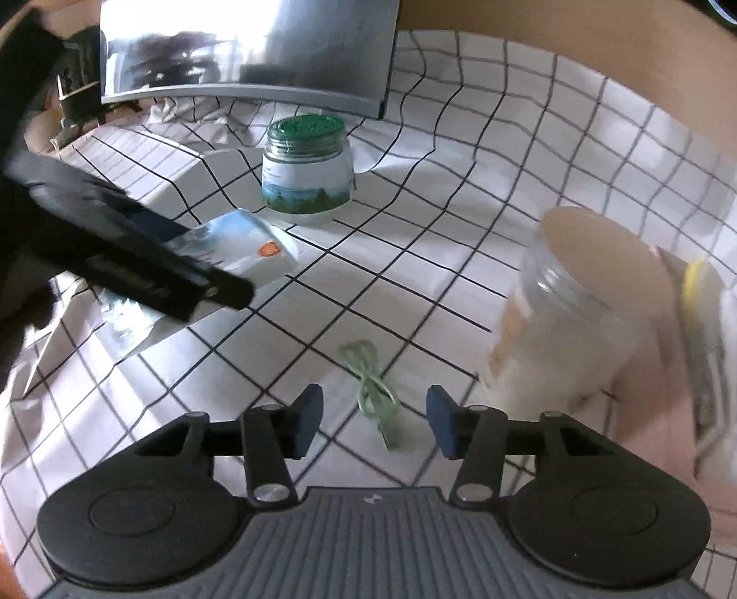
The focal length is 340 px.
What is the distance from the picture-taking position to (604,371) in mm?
130

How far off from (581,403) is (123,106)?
1045mm

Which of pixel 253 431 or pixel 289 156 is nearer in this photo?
pixel 253 431

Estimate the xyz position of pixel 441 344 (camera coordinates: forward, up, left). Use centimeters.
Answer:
(21.8, -1.9, -4.6)

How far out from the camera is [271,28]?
0.804 ft

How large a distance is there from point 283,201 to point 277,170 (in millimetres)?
26

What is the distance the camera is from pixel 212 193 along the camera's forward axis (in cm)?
29.6

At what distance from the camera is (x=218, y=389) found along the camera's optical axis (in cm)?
18.8

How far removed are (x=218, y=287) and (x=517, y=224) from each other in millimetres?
261

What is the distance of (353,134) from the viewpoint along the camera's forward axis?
348mm

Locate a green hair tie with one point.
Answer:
(370, 391)

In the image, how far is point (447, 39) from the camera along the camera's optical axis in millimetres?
252

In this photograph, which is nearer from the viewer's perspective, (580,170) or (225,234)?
(225,234)

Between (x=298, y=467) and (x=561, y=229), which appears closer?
(x=561, y=229)

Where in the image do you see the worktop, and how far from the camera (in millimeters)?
(415, 240), 287 millimeters

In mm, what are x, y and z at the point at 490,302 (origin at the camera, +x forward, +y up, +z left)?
(244, 9, -89)

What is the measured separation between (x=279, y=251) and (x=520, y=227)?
22.0 centimetres

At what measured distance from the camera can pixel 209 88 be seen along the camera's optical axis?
1.114 ft

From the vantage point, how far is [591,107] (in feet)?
0.739
